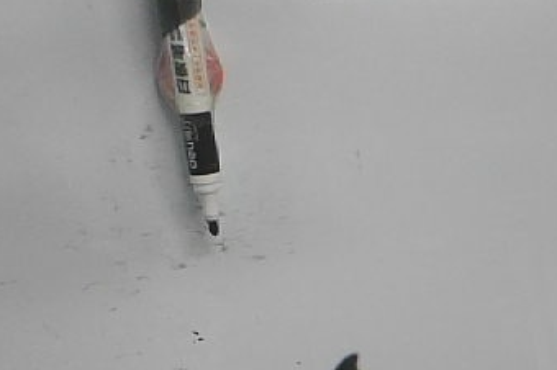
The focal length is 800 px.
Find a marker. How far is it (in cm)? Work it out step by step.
Pixel: (192, 69)
Opposite edges: (159, 84), (221, 78)
Span in the image = sqrt((221 - 159)**2 + (84 - 78)**2) = 62 px
True span ~ 2.8 cm
Distance = focal length * true span / span in the image = 800 * 2.8 / 62 = 36.1 cm
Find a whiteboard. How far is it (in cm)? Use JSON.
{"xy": [549, 195], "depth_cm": 40.7}
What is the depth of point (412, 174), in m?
0.399
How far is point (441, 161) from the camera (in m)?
0.397
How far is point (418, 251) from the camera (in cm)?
41.1
